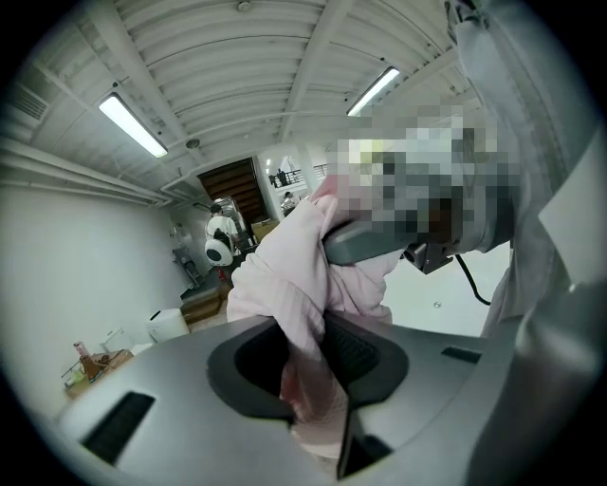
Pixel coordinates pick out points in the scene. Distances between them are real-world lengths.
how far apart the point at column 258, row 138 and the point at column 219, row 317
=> approx 3.46m
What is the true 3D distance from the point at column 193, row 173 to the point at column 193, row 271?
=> That's roughly 2.32m.
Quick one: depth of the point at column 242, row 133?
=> Roughly 2.14m from the viewpoint.
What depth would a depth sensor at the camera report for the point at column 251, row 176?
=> Looks like 3.31m.
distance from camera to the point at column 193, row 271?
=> Roughly 3.05m.
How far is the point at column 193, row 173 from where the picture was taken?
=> The depth is 2.28m.
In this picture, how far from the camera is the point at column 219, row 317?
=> 2.02m from the camera.
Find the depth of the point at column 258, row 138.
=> I'd say 2.49m.
